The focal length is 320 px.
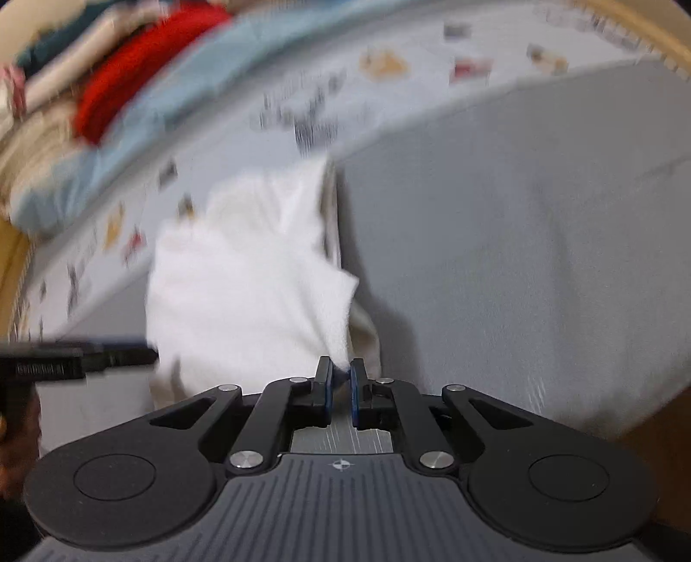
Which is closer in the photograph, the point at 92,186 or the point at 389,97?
the point at 389,97

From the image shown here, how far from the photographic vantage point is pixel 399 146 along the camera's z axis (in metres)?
0.338

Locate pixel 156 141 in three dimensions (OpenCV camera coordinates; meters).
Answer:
(-0.489, -0.392, 0.686)

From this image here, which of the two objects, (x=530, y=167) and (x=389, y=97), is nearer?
(x=530, y=167)

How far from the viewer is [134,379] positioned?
0.348 meters

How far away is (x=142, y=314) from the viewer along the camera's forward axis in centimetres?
39.2

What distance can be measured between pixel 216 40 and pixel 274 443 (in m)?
0.880

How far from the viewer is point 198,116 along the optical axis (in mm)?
633

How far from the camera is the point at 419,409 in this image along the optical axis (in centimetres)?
8.0

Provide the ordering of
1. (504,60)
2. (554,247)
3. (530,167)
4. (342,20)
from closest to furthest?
(554,247) → (530,167) → (504,60) → (342,20)

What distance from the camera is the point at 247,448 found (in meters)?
0.061

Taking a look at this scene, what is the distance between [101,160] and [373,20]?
87.9 cm

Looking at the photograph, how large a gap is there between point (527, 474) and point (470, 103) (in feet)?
1.330

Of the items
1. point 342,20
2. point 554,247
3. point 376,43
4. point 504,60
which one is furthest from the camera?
point 342,20

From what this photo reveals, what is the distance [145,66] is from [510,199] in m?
0.913

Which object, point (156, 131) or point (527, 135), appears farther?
point (156, 131)

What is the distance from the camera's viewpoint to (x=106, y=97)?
1.994 feet

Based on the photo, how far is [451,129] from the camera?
32.1 centimetres

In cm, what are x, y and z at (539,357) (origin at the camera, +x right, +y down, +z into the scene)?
(14.3, 4.9, 20.1)

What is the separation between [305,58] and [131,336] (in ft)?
2.039

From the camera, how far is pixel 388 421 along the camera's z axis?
89 mm

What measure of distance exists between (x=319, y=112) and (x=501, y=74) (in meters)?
0.272

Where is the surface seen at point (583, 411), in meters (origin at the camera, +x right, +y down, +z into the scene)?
(0.171, 0.086, 0.171)
